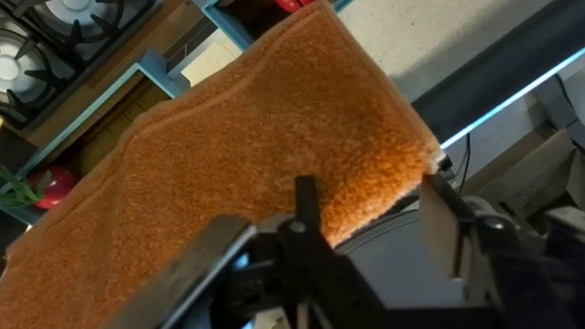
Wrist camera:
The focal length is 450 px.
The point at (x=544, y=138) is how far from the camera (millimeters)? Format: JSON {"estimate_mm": 1496}
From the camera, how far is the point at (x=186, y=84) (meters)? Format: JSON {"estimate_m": 0.58}
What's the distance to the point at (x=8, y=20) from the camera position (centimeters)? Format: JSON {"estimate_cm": 55}
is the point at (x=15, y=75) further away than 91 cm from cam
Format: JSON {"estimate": false}
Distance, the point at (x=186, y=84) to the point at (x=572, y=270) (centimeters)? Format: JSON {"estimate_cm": 53}
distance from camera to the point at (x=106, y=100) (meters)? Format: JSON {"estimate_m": 0.49}
